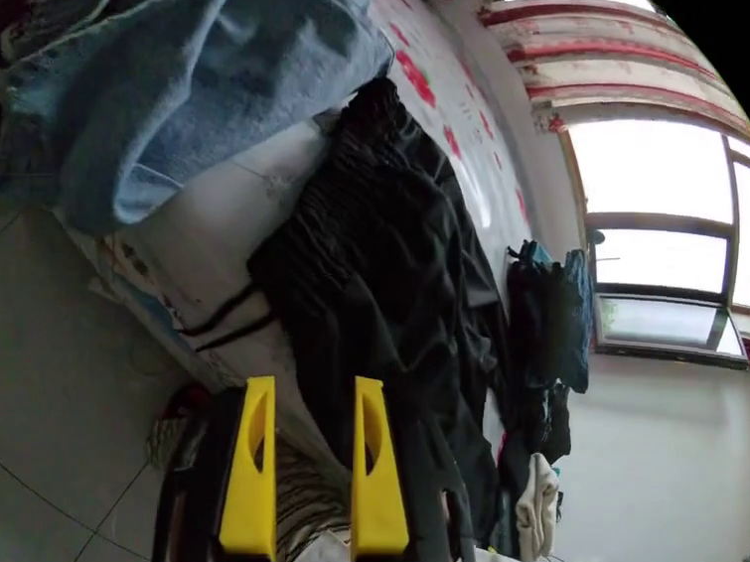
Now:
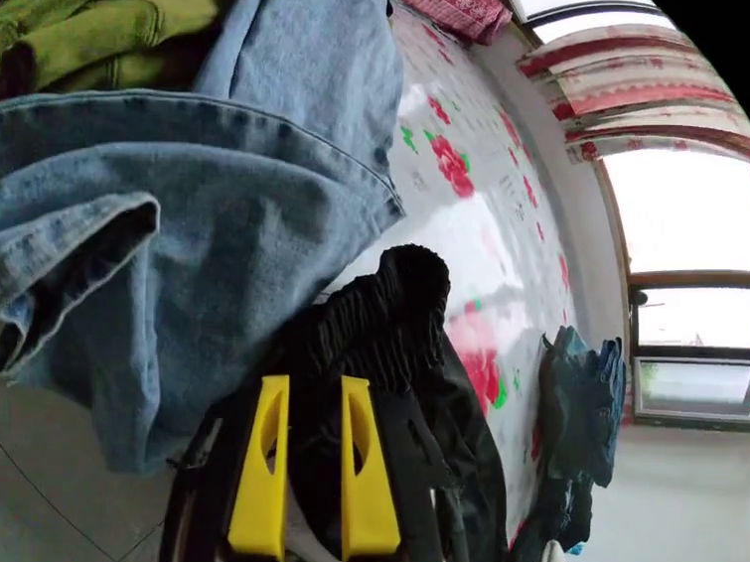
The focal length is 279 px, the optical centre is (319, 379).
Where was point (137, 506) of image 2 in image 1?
[110, 466]
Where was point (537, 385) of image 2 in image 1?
[507, 292]
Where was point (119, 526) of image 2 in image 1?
[94, 492]
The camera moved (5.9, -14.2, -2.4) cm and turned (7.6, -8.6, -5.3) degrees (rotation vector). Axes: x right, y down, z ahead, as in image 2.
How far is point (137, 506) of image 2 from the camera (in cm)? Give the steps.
In image 1: (110, 466)
Lens distortion: too large to triangulate
Depth ≈ 89.4 cm
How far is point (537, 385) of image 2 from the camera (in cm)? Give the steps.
In image 1: (507, 292)
Lens distortion: too large to triangulate
Depth ≈ 71.8 cm
